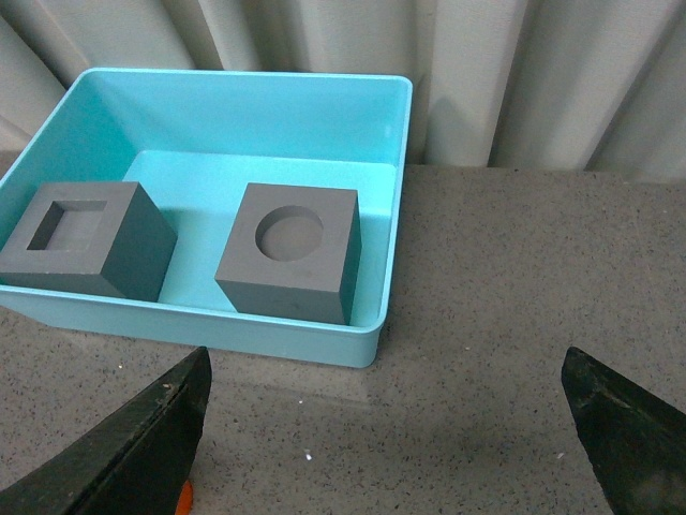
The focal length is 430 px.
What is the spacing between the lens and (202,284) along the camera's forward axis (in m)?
0.390

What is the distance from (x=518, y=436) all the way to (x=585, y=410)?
0.796 ft

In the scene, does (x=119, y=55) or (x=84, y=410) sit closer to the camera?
(x=84, y=410)

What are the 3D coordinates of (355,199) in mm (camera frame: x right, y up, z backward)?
(9, 49, -325)

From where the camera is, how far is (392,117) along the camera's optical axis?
399 millimetres

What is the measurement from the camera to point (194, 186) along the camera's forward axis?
45.3 cm

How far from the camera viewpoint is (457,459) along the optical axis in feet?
0.980

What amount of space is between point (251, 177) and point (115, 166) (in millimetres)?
147

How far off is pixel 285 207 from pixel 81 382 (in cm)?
22.4

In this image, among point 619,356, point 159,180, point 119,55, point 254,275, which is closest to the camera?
point 254,275

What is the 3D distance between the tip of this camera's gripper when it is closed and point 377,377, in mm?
243

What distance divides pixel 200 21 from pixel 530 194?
1.126 ft

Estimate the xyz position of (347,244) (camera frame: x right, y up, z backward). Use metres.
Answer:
(0.003, 0.013, -0.305)

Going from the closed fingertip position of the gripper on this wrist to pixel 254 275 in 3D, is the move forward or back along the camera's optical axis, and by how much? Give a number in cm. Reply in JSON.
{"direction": "forward", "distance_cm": 19.6}

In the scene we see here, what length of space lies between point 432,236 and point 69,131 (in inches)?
13.87

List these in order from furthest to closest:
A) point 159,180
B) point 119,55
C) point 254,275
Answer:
point 159,180 > point 119,55 > point 254,275

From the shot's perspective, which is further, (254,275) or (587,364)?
(254,275)

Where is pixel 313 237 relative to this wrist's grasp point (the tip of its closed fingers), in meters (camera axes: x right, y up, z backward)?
(-0.030, 0.041, -0.221)

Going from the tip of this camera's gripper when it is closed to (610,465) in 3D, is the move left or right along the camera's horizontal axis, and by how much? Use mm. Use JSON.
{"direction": "right", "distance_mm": 45}

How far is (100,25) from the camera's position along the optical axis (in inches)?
14.33

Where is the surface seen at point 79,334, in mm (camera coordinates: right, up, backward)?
(-232, -63, -373)

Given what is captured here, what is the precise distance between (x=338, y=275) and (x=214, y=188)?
8.80 inches

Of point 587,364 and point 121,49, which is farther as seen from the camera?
point 121,49

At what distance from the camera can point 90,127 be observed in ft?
1.370

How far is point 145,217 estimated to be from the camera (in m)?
0.364

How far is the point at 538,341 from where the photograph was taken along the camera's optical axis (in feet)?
1.109

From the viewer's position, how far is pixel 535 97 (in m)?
0.405
